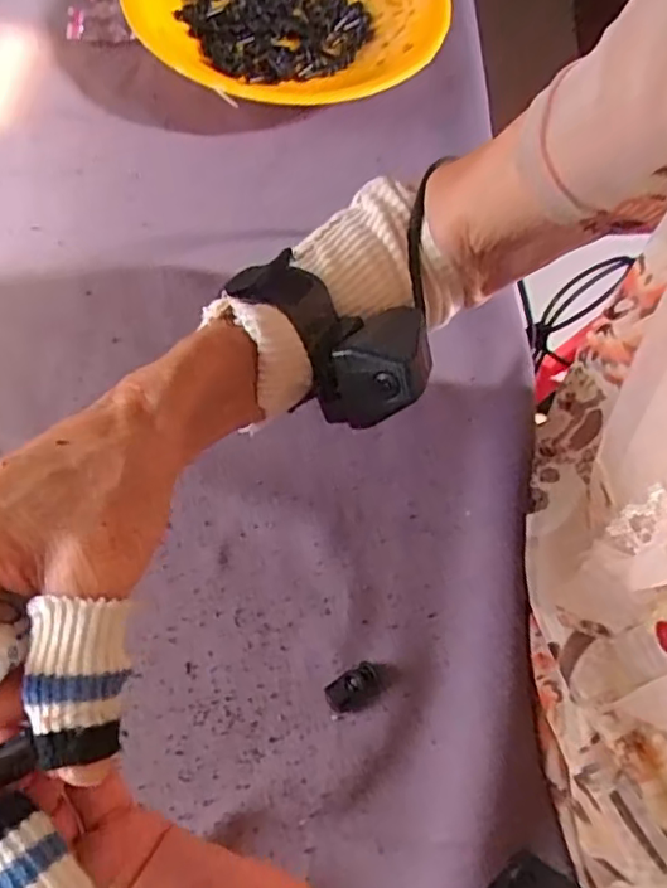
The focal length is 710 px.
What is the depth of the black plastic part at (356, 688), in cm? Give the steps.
Edge pixels: (329, 707), (380, 670)
Physical size ≈ 3.1 cm
Apparent size = √((380 - 329)² + (707 - 670)²) = 63 px
Depth = focal length × physical size / apparent size = 710 × 3.1 / 63 = 34.9 cm
